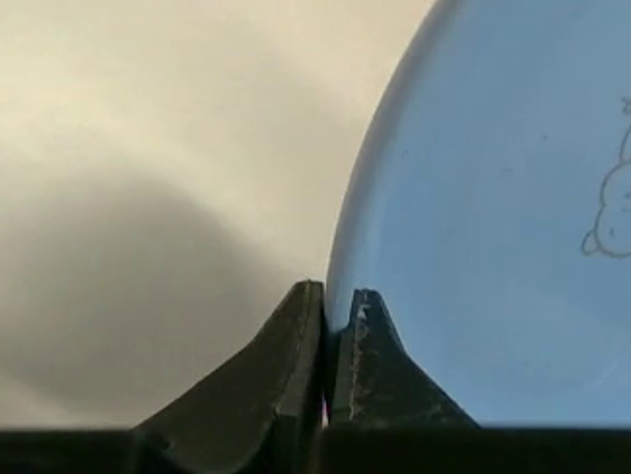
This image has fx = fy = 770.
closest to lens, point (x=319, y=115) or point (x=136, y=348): point (x=136, y=348)
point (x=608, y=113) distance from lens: 6.5 inches
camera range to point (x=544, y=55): 5.8 inches
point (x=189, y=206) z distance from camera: 13.8 inches
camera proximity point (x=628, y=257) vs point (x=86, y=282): point (x=628, y=257)
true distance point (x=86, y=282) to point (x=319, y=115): 5.6 inches
